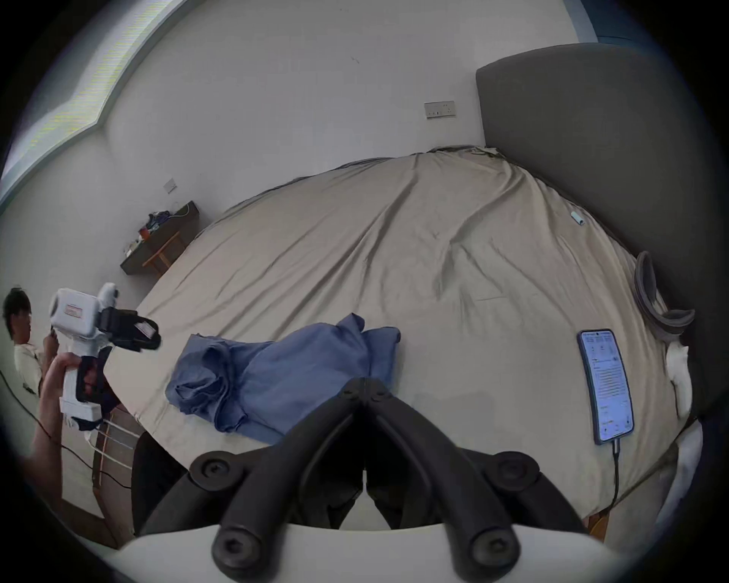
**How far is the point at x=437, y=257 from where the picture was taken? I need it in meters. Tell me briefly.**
The point at x=437, y=257 lies at roughly 0.393m from the camera.

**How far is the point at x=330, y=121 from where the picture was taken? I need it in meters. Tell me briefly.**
The point at x=330, y=121 lies at roughly 1.007m from the camera.

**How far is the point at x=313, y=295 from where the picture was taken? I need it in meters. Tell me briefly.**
The point at x=313, y=295 lies at roughly 0.410m from the camera.

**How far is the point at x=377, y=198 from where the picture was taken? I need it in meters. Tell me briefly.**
The point at x=377, y=198 lies at roughly 0.677m from the camera.

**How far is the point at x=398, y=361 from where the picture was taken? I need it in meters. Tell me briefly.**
The point at x=398, y=361 lies at roughly 0.274m from the camera.

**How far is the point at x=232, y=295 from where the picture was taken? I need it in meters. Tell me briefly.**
The point at x=232, y=295 lies at roughly 0.499m from the camera.

